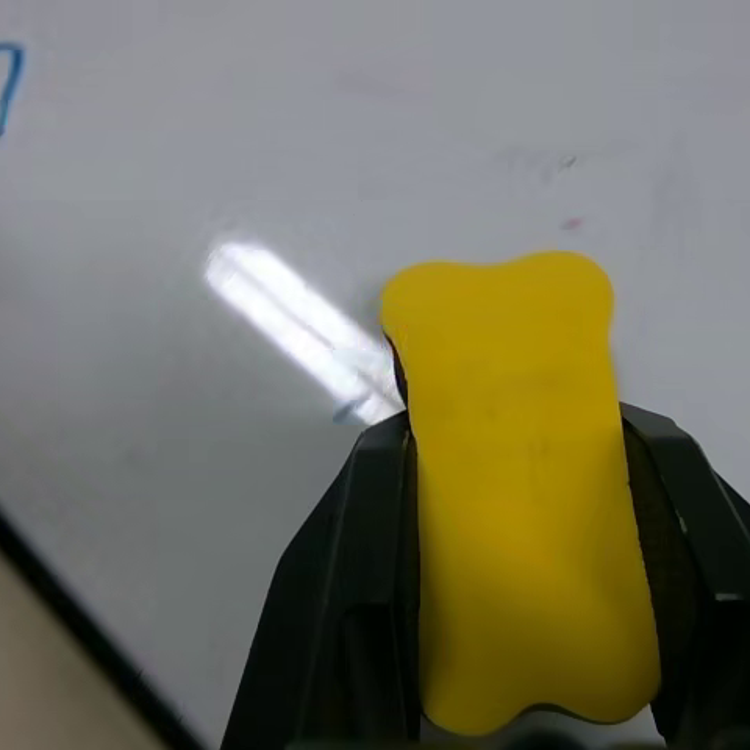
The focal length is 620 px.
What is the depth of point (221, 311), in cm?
12.5
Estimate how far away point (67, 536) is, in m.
0.110
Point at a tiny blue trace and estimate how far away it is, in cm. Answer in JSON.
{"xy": [350, 410], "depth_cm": 12.2}
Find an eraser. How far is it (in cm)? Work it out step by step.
Position in the image: (521, 486)
Edge pixels: (495, 265), (544, 704)
Size in pixels = sqrt((544 - 495)**2 + (704 - 265)**2) = 442 px
Actual size ~ 6.3 cm
Depth = focal length * actual size / size in pixels = 620 * 6.3 / 442 = 8.8 cm
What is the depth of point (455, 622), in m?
0.076
